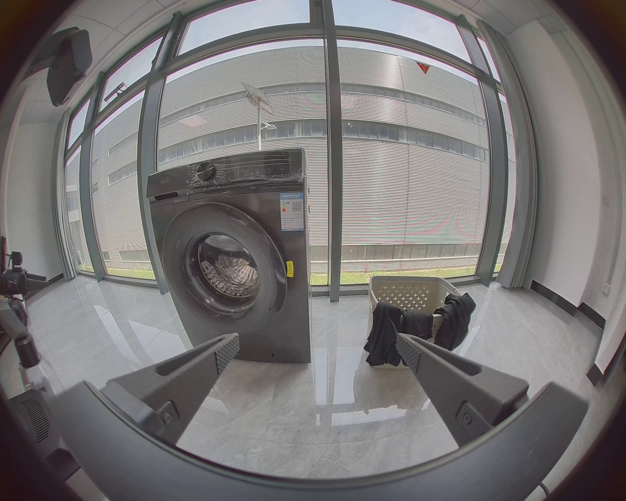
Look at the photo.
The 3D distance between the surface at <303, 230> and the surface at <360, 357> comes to 644mm.
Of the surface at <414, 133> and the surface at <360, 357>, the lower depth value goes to the surface at <360, 357>.
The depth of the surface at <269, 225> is 484mm.
